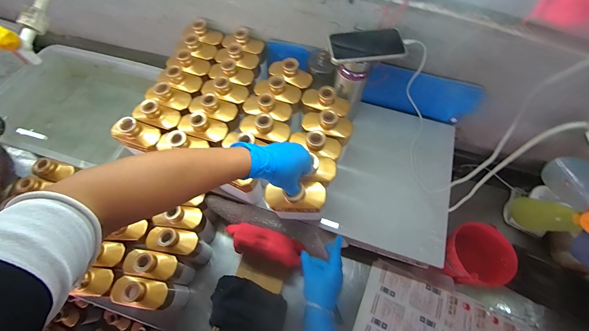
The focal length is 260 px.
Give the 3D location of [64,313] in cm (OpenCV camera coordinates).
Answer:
(-89.9, 57.6, 101.1)

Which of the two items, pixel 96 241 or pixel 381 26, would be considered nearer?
pixel 96 241

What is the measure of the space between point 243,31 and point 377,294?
2.457 feet

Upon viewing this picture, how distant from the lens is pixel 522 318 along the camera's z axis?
64.5 centimetres

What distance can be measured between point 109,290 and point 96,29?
2.581 ft

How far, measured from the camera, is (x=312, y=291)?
1.526 ft

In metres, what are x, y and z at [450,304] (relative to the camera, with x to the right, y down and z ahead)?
(0.387, 0.344, 0.644)

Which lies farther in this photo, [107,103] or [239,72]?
[107,103]

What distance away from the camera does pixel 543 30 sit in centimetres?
46.6

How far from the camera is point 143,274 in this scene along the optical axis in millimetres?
557

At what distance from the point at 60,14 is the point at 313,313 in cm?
102.8

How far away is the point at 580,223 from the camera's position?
1.814ft

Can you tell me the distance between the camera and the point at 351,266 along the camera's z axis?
0.691 meters

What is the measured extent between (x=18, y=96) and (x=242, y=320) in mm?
1018

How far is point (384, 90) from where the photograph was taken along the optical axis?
69.2 cm

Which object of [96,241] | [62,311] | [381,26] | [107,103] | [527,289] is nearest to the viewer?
[96,241]

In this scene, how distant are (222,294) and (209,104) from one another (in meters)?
0.436

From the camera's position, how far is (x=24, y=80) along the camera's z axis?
33.73 inches

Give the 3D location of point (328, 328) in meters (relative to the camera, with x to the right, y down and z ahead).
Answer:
(0.056, 0.263, 0.419)

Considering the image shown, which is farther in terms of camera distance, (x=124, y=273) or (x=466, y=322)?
(x=466, y=322)

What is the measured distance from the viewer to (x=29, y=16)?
0.536m

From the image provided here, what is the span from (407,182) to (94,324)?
135.3 cm

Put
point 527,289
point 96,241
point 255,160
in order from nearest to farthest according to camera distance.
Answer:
point 96,241
point 255,160
point 527,289
